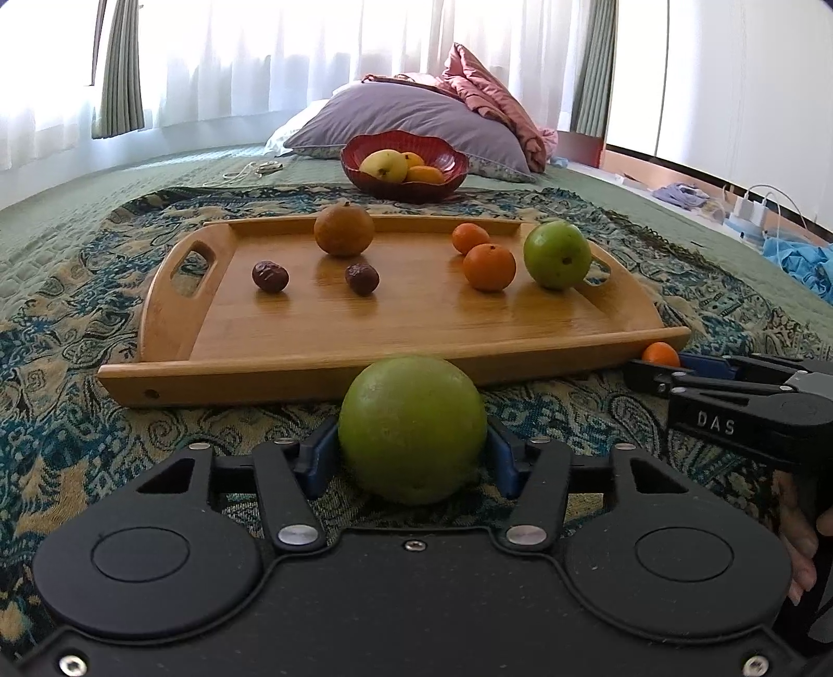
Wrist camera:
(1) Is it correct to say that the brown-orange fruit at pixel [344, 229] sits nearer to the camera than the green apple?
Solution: No.
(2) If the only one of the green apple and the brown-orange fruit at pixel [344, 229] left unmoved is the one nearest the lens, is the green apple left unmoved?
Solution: Yes.
